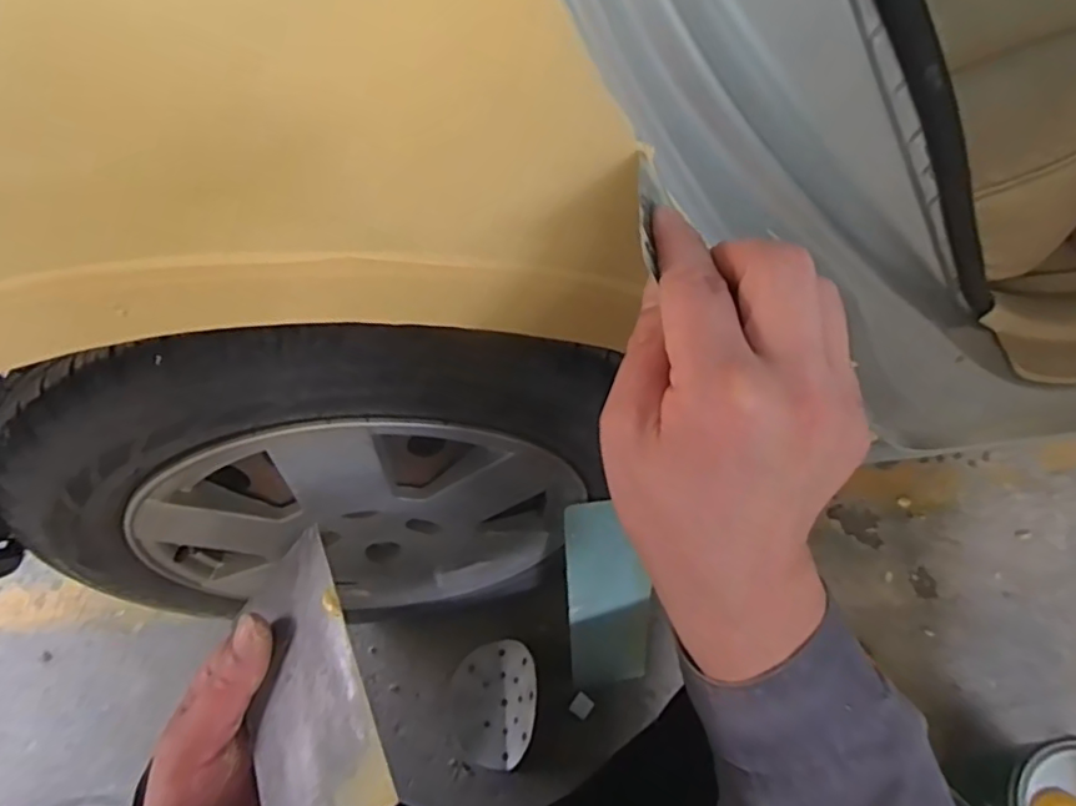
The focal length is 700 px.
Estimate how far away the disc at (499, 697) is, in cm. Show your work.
Opposite edges: (499, 640), (499, 771)
Physical span ≈ 16.0 cm
Apparent span = 771 − 640 = 131 px
Distance from the camera = focal length × physical span / apparent span = 700 × 16.0 / 131 = 85.5 cm
